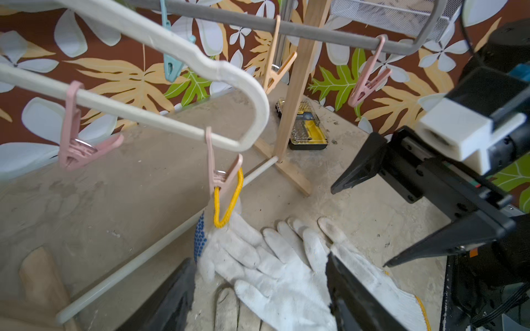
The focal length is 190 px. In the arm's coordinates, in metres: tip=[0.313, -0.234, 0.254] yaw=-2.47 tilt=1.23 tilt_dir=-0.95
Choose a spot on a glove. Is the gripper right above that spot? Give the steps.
Glove: at (282, 291)
Where the gripper would land: (237, 320)
Error right in the image ≈ 0.064 m
Error up in the image ≈ 0.032 m
Image right, in the arm's axes = (cos(yaw), sin(yaw)) = (cos(-2.47), sin(-2.47)) = (-0.783, -0.622)
Image up, in the arm's axes = (-sin(yaw), cos(yaw)) = (0.622, -0.783)
Move = error right · image right + error up · image up = 0.064 · (-0.783, -0.622) + 0.032 · (0.622, -0.783) = (-0.030, -0.065) m
Goal = tip + move = (0.313, -0.234) + (-0.030, -0.065) = (0.283, -0.299) m
Distance to move = √((-0.030)² + (-0.065)²) = 0.072 m
Lined up (within 0.02 m)? 0.072 ≥ 0.02, so no
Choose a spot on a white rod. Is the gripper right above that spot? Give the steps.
White rod: at (70, 311)
Where the gripper would land: (237, 320)
Error right in the image ≈ -0.209 m
Error up in the image ≈ 0.004 m
Image right, in the arm's axes = (cos(yaw), sin(yaw)) = (cos(-2.47), sin(-2.47)) = (-0.783, -0.622)
Image up, in the arm's axes = (-sin(yaw), cos(yaw)) = (0.622, -0.783)
Move = error right · image right + error up · image up = -0.209 · (-0.783, -0.622) + 0.004 · (0.622, -0.783) = (0.166, 0.127) m
Goal = tip + move = (0.313, -0.234) + (0.166, 0.127) = (0.479, -0.107) m
Distance to move = √(0.166² + 0.127²) = 0.209 m
Lined up (within 0.02 m)? 0.209 ≥ 0.02, so no
